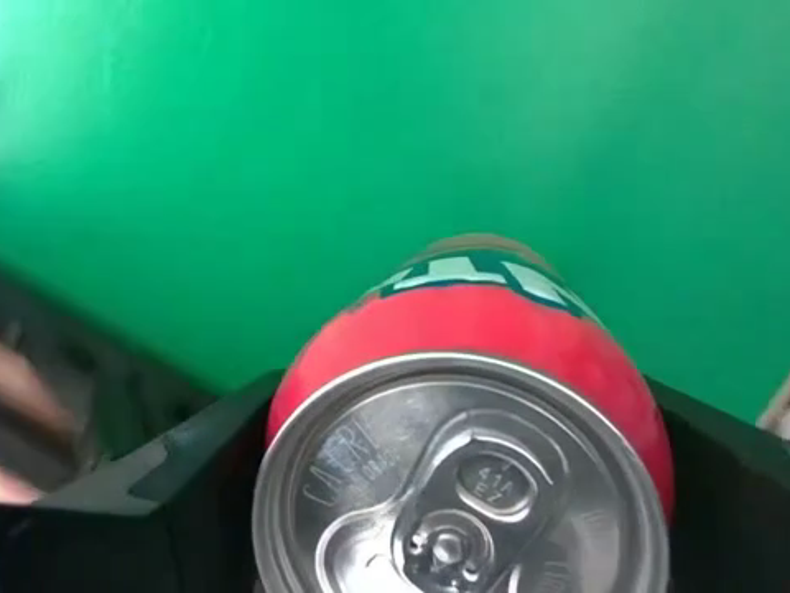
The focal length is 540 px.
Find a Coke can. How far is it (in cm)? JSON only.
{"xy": [463, 475], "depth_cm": 6.9}
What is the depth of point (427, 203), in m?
0.201
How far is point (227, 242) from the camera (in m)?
0.212
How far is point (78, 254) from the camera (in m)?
0.221
